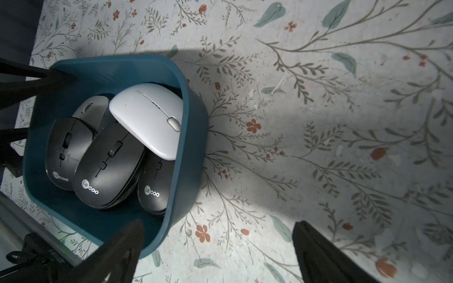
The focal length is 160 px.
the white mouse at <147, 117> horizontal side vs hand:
Left
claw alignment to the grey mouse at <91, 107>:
Left: 7 inches, up: 1 inch
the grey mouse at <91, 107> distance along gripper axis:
6 inches
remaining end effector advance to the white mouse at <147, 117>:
3 inches
